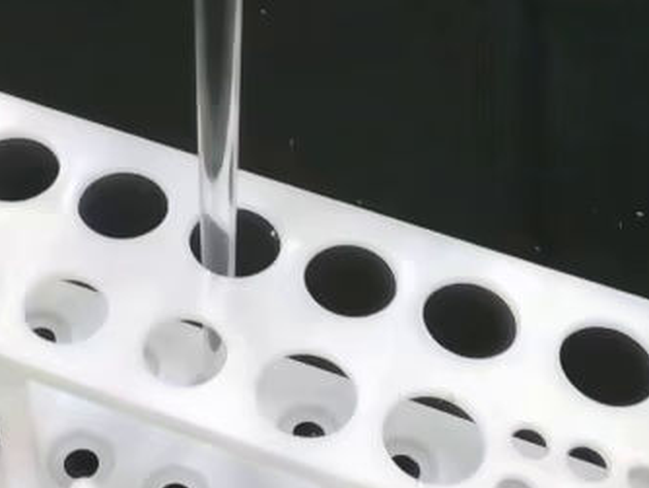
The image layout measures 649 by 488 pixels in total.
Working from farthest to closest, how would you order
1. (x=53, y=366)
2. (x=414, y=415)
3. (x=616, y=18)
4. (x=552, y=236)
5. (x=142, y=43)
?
(x=616, y=18) > (x=142, y=43) > (x=552, y=236) > (x=414, y=415) > (x=53, y=366)

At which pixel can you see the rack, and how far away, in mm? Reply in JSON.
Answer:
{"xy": [232, 380], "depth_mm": 254}

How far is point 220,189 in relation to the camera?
0.241 m

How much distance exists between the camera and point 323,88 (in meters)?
0.426

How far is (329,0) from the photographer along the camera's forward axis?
1.484ft

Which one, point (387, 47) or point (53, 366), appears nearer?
point (53, 366)

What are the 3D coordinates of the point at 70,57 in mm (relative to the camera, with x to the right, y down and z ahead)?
(-91, -67, 421)

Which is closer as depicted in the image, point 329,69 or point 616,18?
point 329,69

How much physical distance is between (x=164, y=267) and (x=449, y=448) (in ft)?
0.386

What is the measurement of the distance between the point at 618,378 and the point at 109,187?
0.170m

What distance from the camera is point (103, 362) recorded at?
253 millimetres

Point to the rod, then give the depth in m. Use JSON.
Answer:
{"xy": [220, 10], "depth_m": 0.193}

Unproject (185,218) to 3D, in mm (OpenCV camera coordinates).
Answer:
(-33, -6, 278)

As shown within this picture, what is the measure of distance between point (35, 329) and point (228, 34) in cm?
10.6

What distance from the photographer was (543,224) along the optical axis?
1.322ft

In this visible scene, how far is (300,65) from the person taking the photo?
0.432 m

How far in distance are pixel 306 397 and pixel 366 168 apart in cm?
9.5

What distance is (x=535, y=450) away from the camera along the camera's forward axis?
26.0 cm

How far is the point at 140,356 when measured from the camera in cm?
25.5
